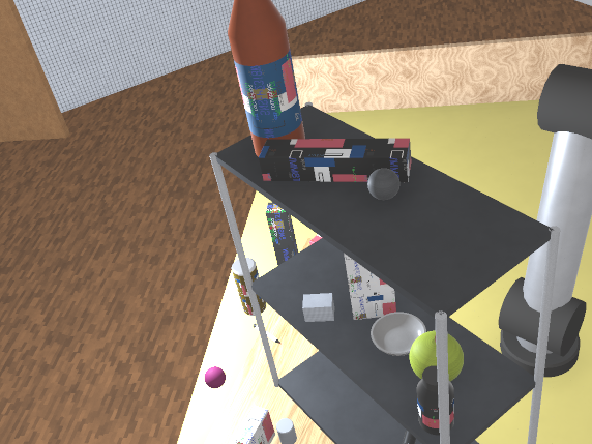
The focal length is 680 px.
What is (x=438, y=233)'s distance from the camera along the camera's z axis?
795mm

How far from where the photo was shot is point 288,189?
90.5 centimetres

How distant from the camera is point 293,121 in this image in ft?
3.064

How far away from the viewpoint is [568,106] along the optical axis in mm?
1041

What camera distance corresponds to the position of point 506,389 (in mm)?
936

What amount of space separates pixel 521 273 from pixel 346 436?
21.40 inches

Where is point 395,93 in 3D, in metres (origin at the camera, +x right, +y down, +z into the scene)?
(0.300, -0.386, 2.046)

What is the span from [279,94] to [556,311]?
0.655 m

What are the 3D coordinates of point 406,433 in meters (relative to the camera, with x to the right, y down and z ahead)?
(0.192, 0.367, 1.192)

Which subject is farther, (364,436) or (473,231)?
(364,436)

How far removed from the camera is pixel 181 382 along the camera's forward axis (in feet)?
8.478

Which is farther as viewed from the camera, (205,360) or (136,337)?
(136,337)

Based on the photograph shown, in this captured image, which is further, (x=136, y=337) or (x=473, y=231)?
(x=136, y=337)

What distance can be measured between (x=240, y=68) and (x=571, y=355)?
0.819 meters

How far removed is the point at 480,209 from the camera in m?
0.815

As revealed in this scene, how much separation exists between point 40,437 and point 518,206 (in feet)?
6.195

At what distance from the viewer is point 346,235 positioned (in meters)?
0.817
